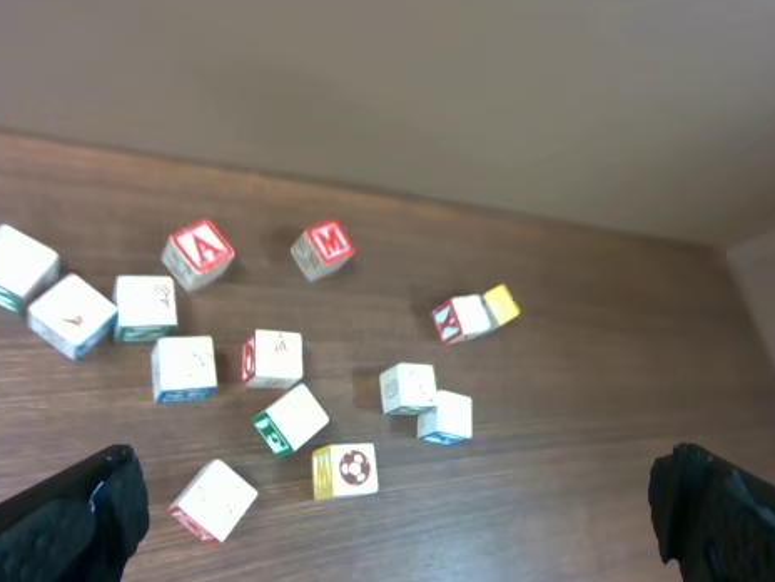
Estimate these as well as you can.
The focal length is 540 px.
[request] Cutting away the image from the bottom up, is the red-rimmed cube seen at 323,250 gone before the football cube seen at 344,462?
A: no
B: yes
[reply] A
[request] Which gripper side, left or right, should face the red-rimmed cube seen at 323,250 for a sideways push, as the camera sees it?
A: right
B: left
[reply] B
